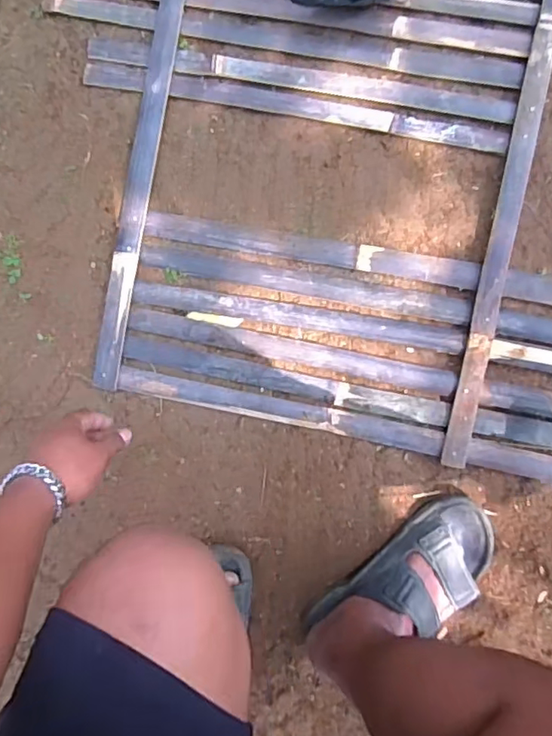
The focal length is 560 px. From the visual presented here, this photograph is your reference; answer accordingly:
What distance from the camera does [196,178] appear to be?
2.401ft

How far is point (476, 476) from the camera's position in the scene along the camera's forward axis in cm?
75.9

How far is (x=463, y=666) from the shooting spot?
1.560ft

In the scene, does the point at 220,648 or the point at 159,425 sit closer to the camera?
the point at 220,648

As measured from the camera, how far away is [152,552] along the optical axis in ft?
1.29

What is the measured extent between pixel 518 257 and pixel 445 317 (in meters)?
0.13

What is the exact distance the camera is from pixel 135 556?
1.284 ft

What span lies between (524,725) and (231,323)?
508mm

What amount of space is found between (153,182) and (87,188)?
3.61 inches

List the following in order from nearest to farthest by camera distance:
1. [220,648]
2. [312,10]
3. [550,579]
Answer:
[220,648], [312,10], [550,579]

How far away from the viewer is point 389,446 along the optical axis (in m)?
0.75

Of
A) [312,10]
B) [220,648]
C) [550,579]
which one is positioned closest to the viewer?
[220,648]

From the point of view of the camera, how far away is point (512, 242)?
0.69 m

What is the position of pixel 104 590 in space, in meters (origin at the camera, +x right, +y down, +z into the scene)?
(-0.113, 0.145, 0.379)

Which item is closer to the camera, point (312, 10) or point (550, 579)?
point (312, 10)

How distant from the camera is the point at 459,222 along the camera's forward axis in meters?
0.72

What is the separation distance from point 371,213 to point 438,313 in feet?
0.51

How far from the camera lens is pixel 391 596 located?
707 mm

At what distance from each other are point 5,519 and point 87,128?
539mm

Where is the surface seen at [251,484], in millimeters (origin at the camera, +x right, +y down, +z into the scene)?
(-34, 156, 774)

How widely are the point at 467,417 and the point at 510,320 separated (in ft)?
0.45

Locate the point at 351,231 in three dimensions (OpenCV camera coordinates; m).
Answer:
(0.100, -0.182, 0.727)
